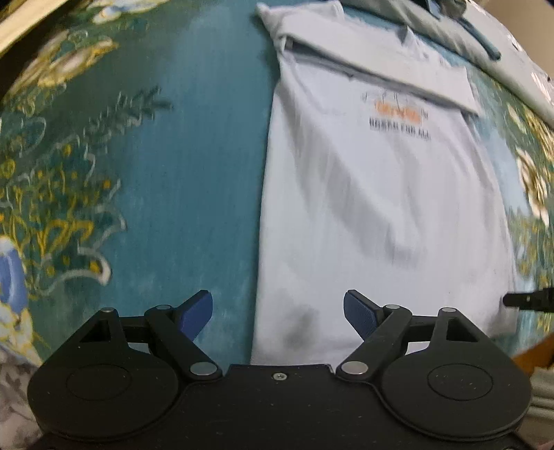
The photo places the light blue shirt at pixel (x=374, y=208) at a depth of 21.5 cm.
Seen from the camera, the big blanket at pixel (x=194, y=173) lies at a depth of 20.2 cm.
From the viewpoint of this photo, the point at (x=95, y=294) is 15.9 cm away.
